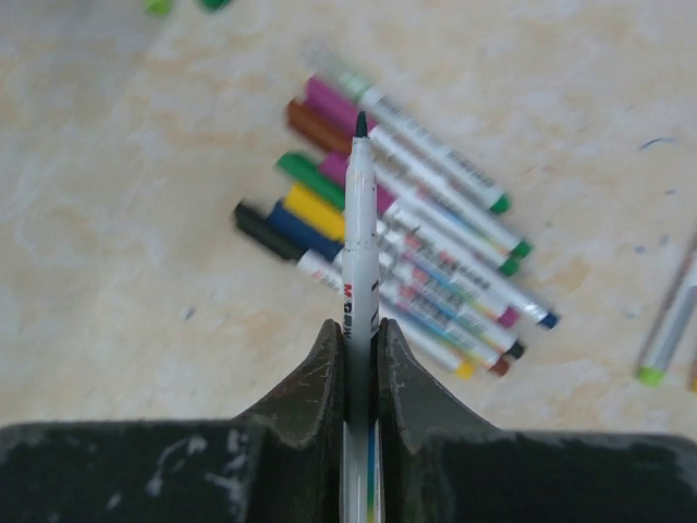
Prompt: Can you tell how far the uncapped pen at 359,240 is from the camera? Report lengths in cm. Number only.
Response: 13.3

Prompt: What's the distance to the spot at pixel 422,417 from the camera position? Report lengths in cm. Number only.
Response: 7.5

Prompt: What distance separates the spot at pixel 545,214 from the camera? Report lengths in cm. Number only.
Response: 23.7

